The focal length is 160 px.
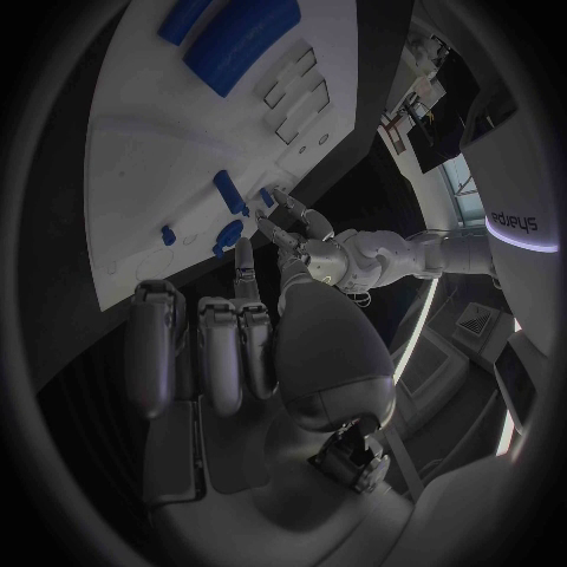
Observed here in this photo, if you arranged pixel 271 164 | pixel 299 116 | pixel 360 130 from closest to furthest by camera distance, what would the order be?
pixel 299 116 < pixel 271 164 < pixel 360 130

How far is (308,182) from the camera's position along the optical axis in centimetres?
43.0

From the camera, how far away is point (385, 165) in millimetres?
1313

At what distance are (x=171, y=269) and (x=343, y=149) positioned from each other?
1.575ft

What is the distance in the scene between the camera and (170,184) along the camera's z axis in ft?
0.347

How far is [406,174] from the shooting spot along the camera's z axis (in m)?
2.073

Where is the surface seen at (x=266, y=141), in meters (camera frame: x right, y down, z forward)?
(-0.017, -0.140, 0.165)

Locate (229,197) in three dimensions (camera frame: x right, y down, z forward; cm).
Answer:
(-4.9, -6.7, 14.3)

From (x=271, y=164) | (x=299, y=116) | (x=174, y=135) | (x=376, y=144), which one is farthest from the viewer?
(x=376, y=144)

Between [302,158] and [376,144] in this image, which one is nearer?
[302,158]

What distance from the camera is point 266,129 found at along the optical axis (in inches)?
5.81

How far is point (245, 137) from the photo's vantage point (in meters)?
0.139

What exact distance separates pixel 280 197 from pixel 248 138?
0.491 feet

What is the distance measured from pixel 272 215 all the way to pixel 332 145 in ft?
0.747

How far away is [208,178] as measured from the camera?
136mm

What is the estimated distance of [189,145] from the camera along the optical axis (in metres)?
0.092

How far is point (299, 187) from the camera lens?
410 mm

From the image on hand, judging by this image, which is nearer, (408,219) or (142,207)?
(142,207)

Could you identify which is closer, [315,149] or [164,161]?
[164,161]

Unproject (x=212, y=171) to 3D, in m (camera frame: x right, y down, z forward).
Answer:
(-0.066, -0.087, 0.132)

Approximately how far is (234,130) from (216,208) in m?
0.090

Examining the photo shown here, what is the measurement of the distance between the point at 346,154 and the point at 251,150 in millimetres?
405

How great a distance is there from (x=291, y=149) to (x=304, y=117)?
0.066 metres
